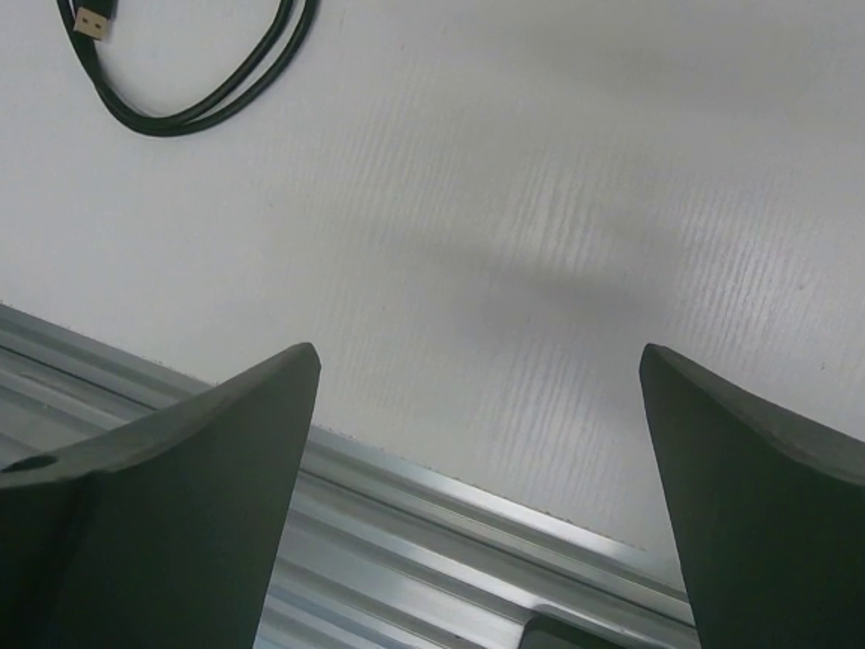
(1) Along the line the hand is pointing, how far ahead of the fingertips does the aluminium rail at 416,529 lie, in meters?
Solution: 0.016 m in the pointing direction.
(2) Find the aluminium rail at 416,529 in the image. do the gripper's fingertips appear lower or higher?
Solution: In the image, the gripper's fingertips appear higher than the aluminium rail at 416,529.
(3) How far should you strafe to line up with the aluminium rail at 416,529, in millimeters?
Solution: Something like 31 mm left.
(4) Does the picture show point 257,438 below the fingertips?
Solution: Yes.
